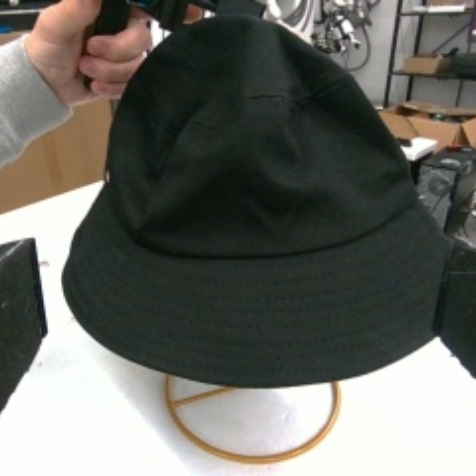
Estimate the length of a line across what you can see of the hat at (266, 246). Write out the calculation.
Physical size ~ 19.4 cm
Endpoints: (221, 382), (329, 61)
Apparent size = sqrt((329 - 221)**2 + (382 - 61)**2) = 339 px
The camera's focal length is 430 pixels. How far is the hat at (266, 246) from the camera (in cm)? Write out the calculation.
Distance = focal length * physical size / apparent size = 430 * 19.4 / 339 = 24.6 cm
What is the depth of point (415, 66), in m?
3.063
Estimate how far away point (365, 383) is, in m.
0.395
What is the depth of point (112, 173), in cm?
31.4
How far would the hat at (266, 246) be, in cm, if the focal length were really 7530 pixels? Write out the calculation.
Distance = focal length * physical size / apparent size = 7530 * 19.4 / 339 = 430.9 cm
